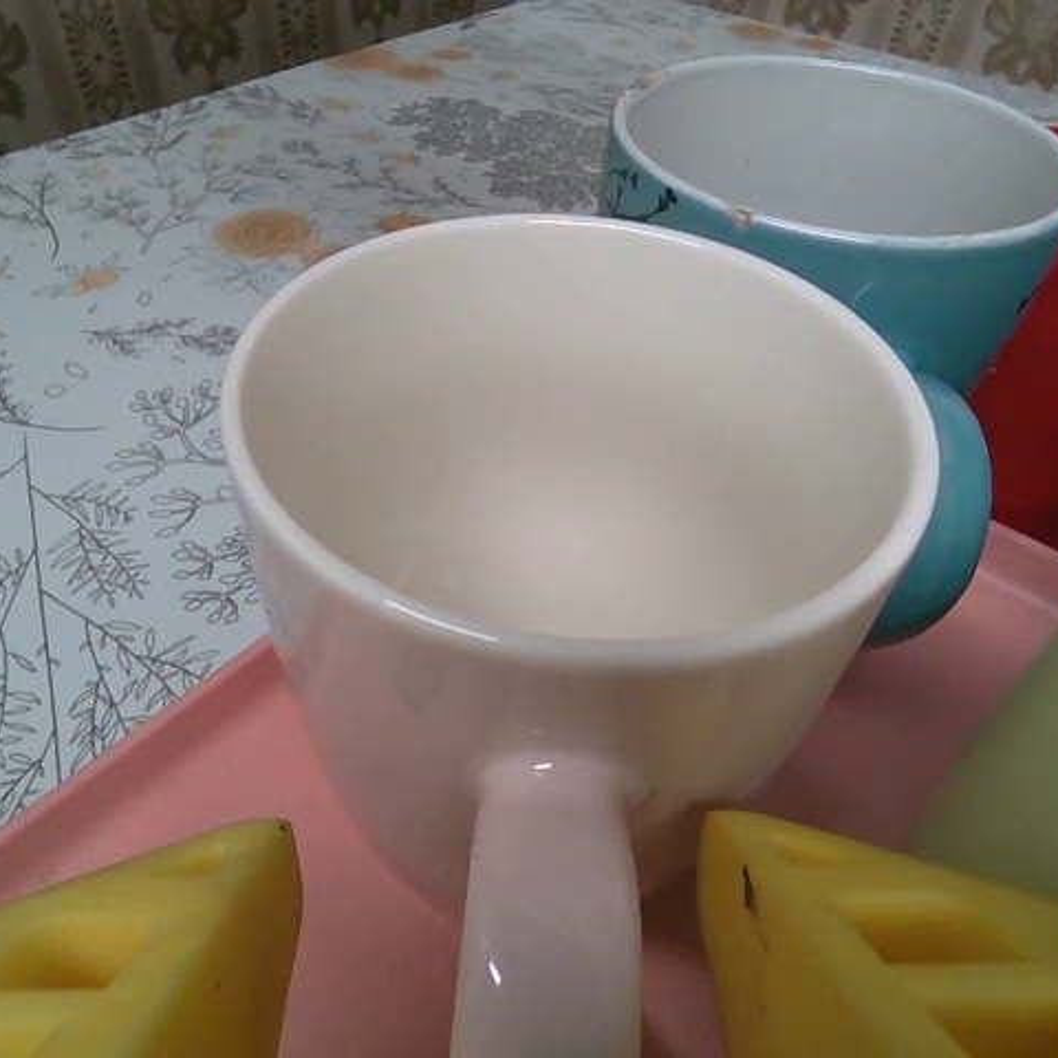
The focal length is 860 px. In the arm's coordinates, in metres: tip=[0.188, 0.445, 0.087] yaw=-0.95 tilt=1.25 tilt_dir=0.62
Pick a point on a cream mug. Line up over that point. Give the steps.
Cream mug: at (574, 549)
Spot straight below the gripper: (502, 856)
Gap right in the image ≈ 0.013 m
Gap up in the image ≈ 0.061 m
Image right, in the arm's axes = (cos(yaw), sin(yaw)) = (cos(-0.95), sin(-0.95)) = (0.582, -0.813)
Image up, in the arm's axes = (-sin(yaw), cos(yaw)) = (0.813, 0.582)
Move = gap right · image right + gap up · image up = 0.013 · (0.582, -0.813) + 0.061 · (0.813, 0.582) = (0.057, 0.025) m
New position = tip + move = (0.188, 0.445) + (0.057, 0.025) = (0.245, 0.470) m
Distance to move = √(0.057² + 0.025²) = 0.062 m
Already lined up (within 0.02 m)? 0.062 ≥ 0.02, so no
